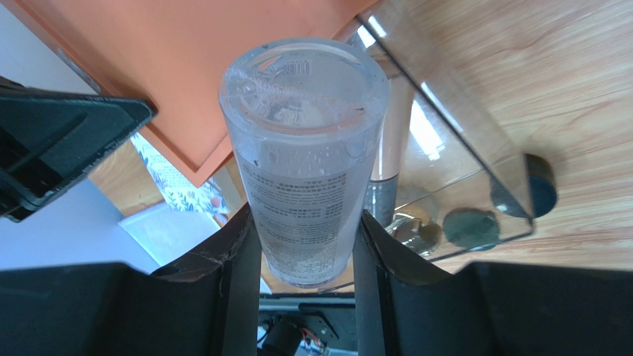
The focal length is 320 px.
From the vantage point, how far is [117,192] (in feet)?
2.109

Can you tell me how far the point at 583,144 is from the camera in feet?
0.785

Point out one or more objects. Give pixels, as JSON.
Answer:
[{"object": "clear bottle", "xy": [305, 171]}]

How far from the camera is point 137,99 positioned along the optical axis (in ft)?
0.650

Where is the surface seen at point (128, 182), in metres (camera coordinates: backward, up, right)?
(-0.595, -0.010, -0.345)

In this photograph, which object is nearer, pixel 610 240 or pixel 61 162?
pixel 61 162

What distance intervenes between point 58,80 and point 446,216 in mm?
648

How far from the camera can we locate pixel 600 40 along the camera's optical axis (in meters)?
0.202

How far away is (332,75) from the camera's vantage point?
75 mm

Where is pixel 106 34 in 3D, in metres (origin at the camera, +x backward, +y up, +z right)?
(-0.184, 0.083, -0.120)

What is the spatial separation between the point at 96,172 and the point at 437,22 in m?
0.669

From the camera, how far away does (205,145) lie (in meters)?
0.199

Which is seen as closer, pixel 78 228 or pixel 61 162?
pixel 61 162

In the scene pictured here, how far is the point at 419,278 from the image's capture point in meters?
0.068

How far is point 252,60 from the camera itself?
79 millimetres

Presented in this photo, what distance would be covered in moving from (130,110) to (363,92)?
0.565 feet

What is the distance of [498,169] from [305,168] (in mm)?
260

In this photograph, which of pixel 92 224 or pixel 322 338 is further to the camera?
pixel 92 224
